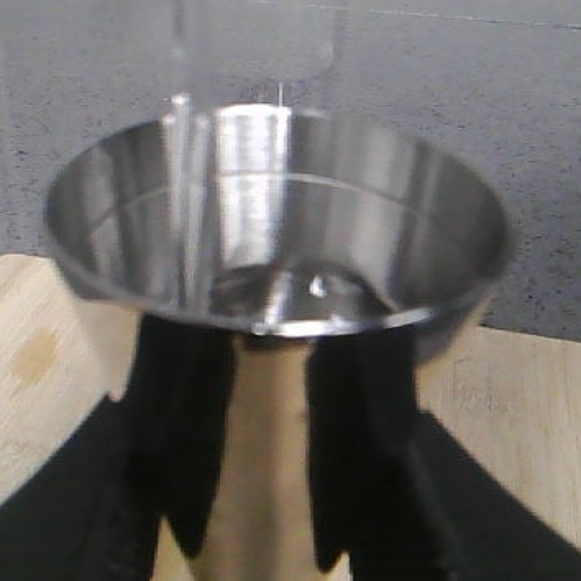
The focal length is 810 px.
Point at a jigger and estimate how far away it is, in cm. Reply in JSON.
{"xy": [299, 256], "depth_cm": 10.7}
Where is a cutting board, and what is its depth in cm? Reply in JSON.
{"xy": [580, 425], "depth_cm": 27.4}
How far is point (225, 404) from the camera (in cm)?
6.8
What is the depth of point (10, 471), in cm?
25.3
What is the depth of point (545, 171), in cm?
47.4
